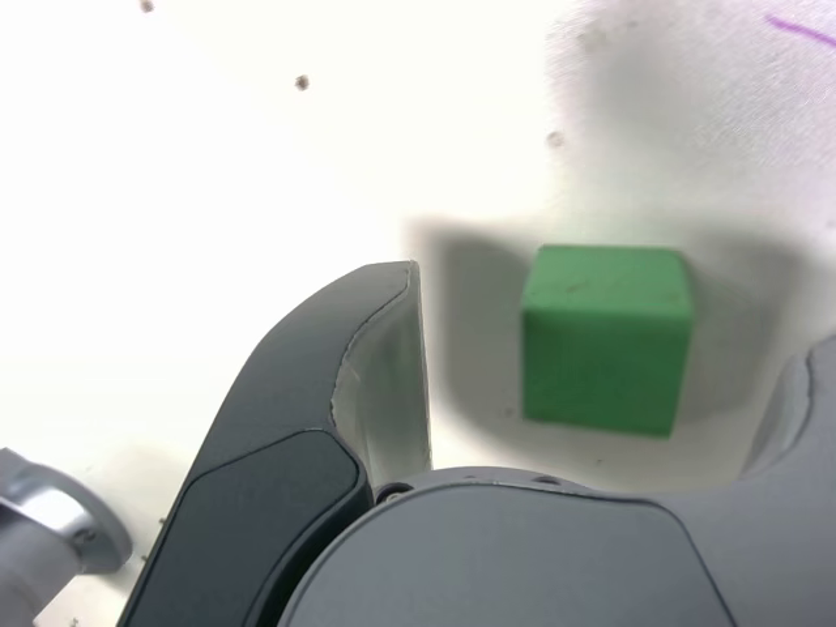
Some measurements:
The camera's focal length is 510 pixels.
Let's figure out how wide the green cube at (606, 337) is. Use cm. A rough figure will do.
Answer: 4 centimeters
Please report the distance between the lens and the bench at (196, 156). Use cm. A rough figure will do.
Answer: 19 centimeters
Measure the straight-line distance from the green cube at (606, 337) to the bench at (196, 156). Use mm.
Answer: 154 millimeters
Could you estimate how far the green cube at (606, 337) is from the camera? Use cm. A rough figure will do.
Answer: 13 centimeters
